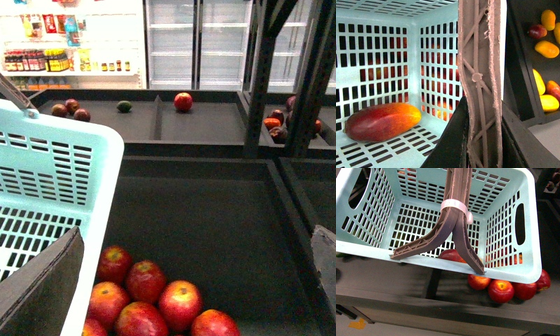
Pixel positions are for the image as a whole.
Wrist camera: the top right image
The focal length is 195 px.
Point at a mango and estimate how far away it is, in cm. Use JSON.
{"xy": [382, 122], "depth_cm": 30.2}
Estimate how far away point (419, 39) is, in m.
0.37
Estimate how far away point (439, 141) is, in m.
0.07
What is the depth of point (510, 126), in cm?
7.2
